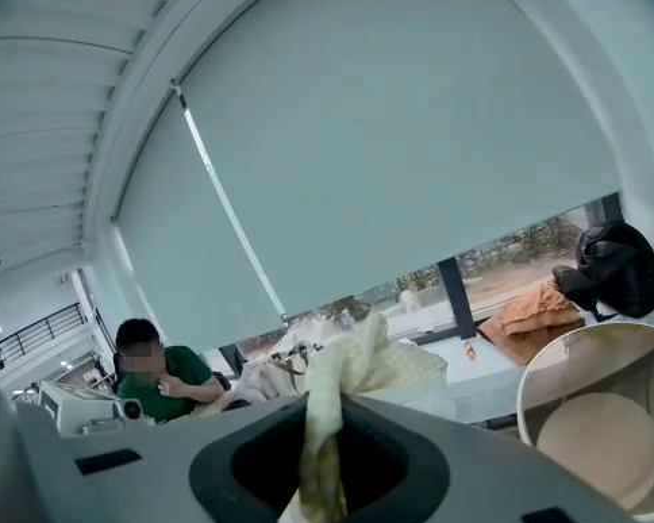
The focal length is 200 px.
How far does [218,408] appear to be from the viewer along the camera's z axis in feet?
2.556

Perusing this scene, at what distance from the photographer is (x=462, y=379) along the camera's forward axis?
0.599 metres

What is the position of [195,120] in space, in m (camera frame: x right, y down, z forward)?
(-0.798, -0.902, 1.039)

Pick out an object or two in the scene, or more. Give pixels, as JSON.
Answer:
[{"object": "cloth", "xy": [323, 466]}]

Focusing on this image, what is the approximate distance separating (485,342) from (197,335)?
1964 mm

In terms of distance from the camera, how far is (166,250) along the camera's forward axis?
1.393 m

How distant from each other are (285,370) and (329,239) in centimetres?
71.1

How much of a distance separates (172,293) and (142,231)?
67.0cm

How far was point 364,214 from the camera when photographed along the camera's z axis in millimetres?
817

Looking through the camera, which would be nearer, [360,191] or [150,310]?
[360,191]

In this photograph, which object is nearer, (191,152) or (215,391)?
(215,391)

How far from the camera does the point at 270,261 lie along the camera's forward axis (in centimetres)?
103.3

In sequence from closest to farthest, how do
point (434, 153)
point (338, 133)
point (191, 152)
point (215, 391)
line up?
point (434, 153), point (338, 133), point (215, 391), point (191, 152)

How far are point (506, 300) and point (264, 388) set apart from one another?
4.385ft

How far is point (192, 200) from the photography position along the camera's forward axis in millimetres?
1165

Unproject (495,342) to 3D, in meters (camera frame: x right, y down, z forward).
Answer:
(0.669, 0.295, 0.629)

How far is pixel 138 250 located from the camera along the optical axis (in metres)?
1.613

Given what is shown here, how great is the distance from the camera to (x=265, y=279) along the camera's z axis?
3.513 feet
